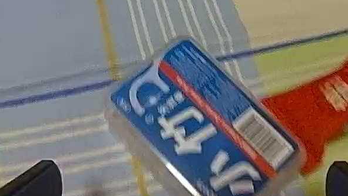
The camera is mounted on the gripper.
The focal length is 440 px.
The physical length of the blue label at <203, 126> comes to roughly 7.5cm.
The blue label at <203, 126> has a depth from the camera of 18.8cm.
